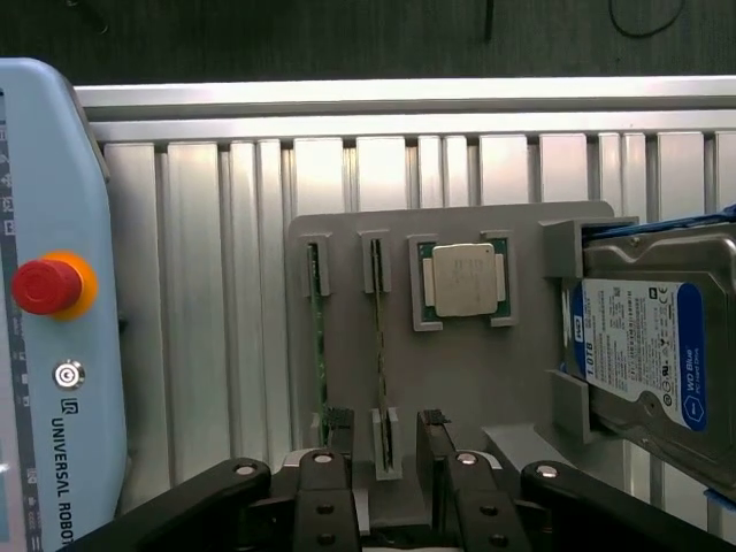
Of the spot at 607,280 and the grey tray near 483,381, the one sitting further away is the grey tray near 483,381.
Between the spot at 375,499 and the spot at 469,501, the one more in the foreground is the spot at 469,501.
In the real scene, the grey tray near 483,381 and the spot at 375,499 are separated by 0.10 m, point to point.
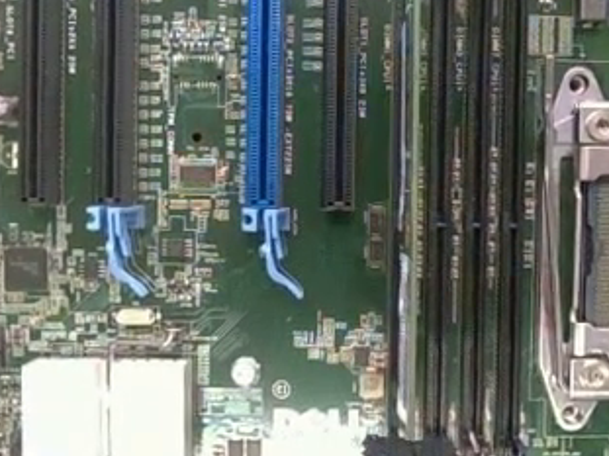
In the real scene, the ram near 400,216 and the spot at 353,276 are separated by 0.02 m, point to point.
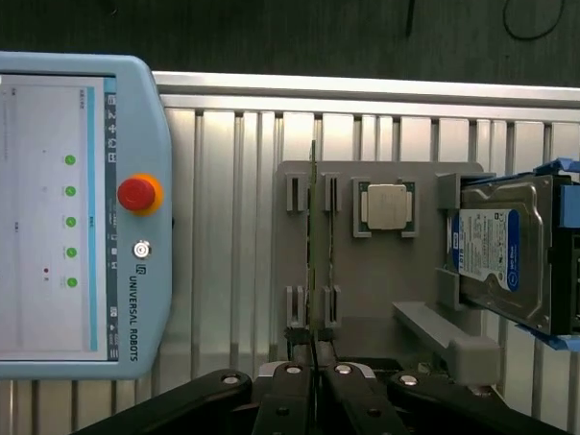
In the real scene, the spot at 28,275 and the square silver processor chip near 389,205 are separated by 0.34 m, point to point.
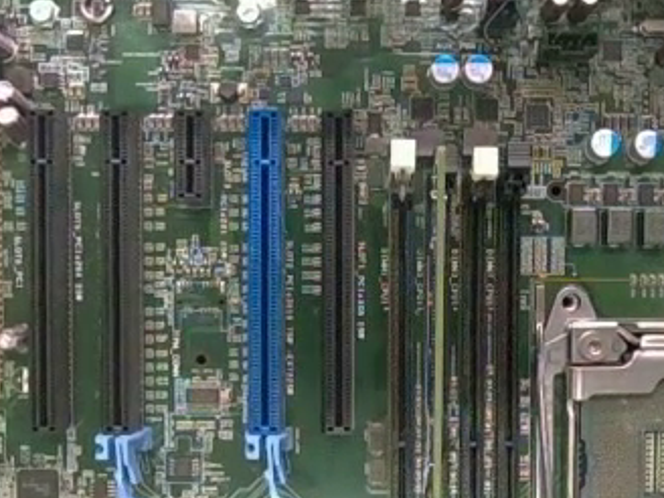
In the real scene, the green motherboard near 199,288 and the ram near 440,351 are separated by 0.07 m, point to point.
